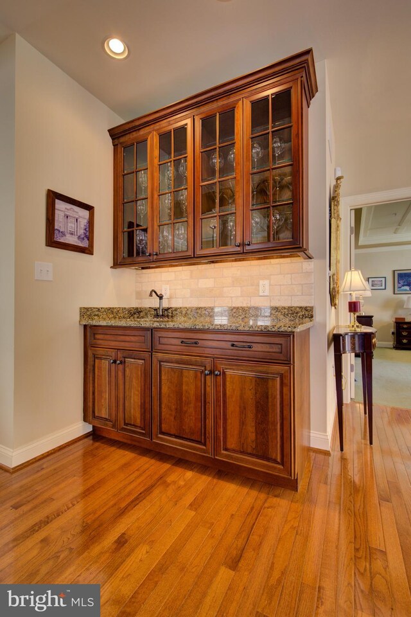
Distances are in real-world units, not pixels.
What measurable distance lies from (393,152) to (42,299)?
12.2 ft

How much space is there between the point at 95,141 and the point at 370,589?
327cm

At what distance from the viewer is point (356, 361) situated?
652cm

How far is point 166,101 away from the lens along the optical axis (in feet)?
8.55

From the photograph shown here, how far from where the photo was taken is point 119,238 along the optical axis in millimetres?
2668

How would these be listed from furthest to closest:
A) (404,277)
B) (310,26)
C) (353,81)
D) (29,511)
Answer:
1. (404,277)
2. (353,81)
3. (310,26)
4. (29,511)

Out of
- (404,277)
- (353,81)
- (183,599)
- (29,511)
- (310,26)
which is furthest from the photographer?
(404,277)

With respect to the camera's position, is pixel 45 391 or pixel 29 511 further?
pixel 45 391

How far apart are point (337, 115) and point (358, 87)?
335 mm

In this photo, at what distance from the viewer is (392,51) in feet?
6.79

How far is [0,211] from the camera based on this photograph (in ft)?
6.49

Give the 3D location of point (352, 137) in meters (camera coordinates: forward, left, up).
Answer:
(3.07, -1.54, 1.79)

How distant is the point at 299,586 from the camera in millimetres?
1089

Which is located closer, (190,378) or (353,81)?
(190,378)

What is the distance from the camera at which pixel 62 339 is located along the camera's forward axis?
2.22 meters

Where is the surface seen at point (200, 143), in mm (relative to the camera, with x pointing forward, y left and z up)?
(2242, 37, 1264)

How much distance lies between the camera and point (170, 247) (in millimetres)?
2391

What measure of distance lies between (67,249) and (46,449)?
58.0 inches

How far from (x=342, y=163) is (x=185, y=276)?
2.38m

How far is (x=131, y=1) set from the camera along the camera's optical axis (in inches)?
68.1

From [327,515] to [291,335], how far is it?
91 centimetres

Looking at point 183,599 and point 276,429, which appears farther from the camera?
point 276,429

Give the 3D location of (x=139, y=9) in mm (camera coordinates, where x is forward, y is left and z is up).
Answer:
(1776, 400, 1813)
